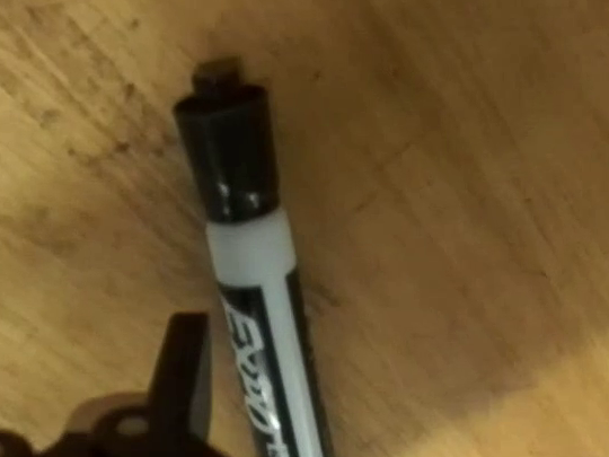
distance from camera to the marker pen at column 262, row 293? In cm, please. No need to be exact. ~16 cm.
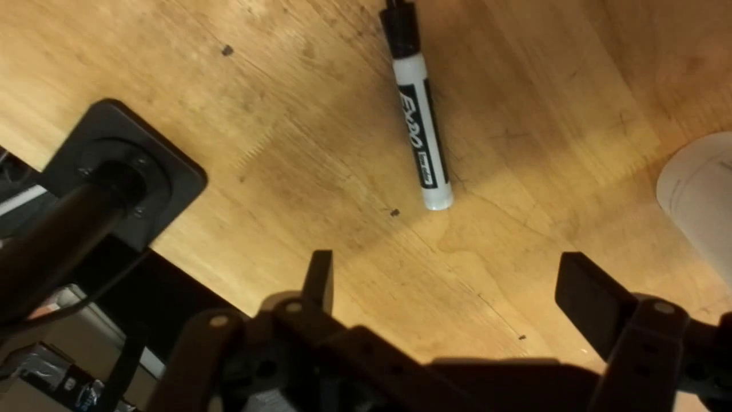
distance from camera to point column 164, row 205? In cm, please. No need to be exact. ~27 cm.
